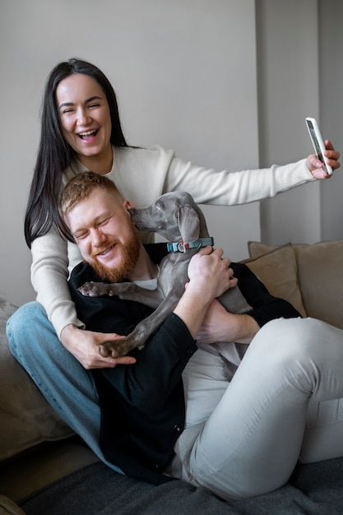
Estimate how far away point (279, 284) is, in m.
2.33
